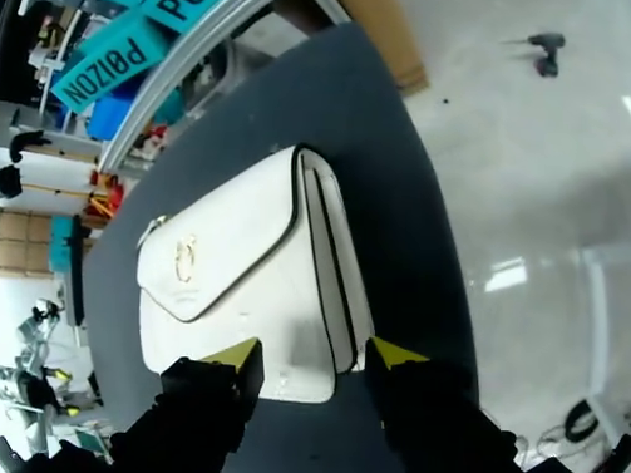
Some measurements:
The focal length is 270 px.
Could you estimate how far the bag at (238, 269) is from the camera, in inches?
5.3 inches.

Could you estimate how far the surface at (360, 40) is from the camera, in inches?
7.1 inches.

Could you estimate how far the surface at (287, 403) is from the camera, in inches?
7.0 inches.

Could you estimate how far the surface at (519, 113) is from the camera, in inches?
25.8 inches.

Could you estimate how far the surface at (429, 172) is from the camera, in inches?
5.7 inches.

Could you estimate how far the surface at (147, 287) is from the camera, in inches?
7.5 inches.

